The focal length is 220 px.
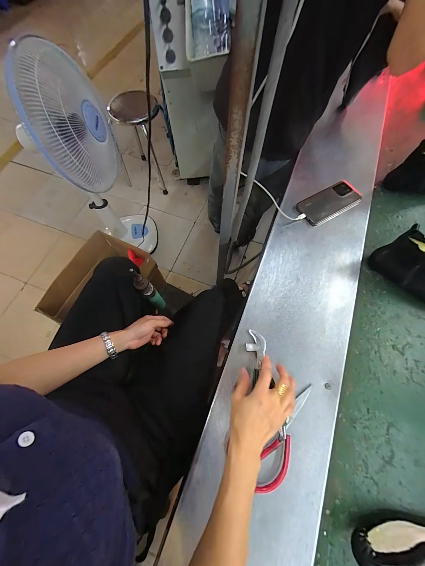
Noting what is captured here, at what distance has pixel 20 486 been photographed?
0.563 feet

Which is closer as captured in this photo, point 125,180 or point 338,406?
point 338,406

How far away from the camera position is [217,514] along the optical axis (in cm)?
28.3

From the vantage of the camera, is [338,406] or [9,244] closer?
[338,406]

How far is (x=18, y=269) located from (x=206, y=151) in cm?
145.2

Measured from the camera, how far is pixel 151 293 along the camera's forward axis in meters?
0.614

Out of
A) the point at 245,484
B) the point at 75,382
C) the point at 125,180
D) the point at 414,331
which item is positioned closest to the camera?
the point at 245,484

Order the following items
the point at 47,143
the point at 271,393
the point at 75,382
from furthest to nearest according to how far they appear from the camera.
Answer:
the point at 47,143
the point at 75,382
the point at 271,393

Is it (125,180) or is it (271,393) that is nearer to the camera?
(271,393)

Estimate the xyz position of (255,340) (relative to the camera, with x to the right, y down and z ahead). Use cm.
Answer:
(9.3, 12.4, 46.5)

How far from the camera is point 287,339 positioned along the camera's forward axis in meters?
0.472

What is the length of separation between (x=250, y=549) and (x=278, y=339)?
13.52 inches

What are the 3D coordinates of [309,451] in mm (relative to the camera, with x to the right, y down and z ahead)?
(178, 310, 396)

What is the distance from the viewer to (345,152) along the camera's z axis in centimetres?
65.5

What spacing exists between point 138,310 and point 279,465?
1.619ft

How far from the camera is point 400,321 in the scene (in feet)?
1.680

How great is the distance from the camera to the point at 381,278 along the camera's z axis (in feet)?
1.799

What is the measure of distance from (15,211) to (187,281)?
1.370m

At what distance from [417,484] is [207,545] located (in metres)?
0.415

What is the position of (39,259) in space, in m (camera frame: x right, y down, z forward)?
(-1.172, -0.161, 1.455)

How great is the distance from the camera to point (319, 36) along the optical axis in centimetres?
38.4

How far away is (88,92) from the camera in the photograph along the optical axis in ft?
2.549

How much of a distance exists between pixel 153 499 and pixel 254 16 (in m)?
0.660
